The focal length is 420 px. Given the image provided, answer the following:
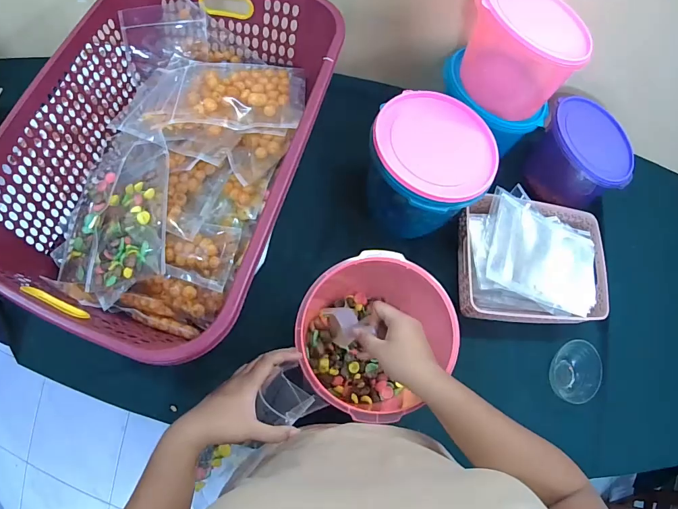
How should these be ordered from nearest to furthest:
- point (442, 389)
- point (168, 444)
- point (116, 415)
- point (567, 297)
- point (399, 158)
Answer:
point (168, 444)
point (442, 389)
point (399, 158)
point (567, 297)
point (116, 415)

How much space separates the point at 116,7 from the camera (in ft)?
1.763

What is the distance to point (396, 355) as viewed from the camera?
1.524 feet

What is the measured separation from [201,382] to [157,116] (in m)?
0.442

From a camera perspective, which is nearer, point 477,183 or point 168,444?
point 168,444

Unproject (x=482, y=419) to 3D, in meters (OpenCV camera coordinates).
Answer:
(0.158, 0.180, 0.408)

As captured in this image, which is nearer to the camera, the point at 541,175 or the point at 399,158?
the point at 399,158

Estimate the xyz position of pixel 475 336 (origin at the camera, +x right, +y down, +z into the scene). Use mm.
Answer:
(262, 157, 750)

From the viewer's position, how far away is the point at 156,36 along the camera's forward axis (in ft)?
2.083

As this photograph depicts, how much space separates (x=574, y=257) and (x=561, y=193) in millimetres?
149

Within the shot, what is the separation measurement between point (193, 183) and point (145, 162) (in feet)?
0.325

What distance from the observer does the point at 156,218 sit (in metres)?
0.557

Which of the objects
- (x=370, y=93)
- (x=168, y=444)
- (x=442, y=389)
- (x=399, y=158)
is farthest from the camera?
(x=370, y=93)

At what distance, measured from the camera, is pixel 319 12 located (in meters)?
0.545

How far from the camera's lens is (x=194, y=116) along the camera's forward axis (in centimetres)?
59.2

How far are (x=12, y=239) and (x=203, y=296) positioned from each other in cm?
32.3

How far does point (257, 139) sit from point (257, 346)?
1.109 ft

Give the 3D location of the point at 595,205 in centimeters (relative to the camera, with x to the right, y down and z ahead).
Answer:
(59.0, -10.3, 81.2)

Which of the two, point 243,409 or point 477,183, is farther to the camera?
point 477,183

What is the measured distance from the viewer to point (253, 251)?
411 millimetres

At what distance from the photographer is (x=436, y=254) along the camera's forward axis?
78.5cm

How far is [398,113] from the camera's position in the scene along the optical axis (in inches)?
24.52

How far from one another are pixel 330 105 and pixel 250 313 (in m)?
0.448
